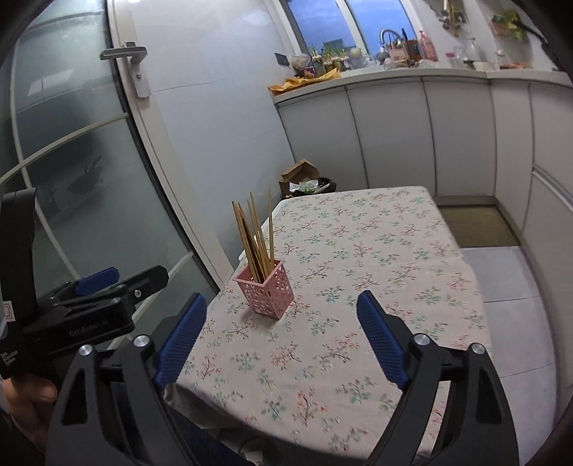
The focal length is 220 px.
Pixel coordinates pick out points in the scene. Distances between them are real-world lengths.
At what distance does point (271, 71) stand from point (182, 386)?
1.475 m

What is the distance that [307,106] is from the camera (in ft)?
3.360

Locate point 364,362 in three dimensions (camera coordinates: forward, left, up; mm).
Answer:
(289, -128, -195)

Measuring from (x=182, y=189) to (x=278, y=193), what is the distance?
0.679 m

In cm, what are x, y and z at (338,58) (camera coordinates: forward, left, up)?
(119.5, -41.6, 132.7)

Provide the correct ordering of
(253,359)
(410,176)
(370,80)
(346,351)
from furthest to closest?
(410,176) → (370,80) → (253,359) → (346,351)

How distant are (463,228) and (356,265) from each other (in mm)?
828

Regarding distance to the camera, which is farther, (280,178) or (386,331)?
(280,178)

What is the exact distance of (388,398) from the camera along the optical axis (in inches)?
8.73

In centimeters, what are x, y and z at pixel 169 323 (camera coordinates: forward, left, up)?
(8.9, 5.4, -4.1)

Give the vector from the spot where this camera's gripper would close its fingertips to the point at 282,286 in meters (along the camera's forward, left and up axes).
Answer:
(0.296, 0.002, -0.059)

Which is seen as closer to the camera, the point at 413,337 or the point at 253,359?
the point at 413,337

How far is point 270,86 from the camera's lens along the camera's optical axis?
103.4 centimetres

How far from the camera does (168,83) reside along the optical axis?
520 millimetres

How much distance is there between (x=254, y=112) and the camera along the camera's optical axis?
0.921m

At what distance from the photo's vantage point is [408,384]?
0.055 meters

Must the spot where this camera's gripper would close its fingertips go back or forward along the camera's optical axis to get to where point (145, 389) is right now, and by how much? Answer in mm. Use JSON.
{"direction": "back", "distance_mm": 79}

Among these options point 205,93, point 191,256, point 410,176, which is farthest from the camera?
point 410,176

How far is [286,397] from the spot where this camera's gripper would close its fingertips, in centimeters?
25.7

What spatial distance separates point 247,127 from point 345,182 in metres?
0.631

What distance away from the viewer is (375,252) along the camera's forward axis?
502 millimetres

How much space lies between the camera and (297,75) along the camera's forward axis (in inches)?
52.98

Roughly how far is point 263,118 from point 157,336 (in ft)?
3.627

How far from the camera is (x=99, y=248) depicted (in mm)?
306

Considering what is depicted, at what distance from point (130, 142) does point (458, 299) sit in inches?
28.50

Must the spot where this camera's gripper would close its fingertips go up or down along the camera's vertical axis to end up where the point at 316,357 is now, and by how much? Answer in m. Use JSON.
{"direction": "down", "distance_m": 0.163}

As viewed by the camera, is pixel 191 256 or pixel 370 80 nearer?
pixel 191 256
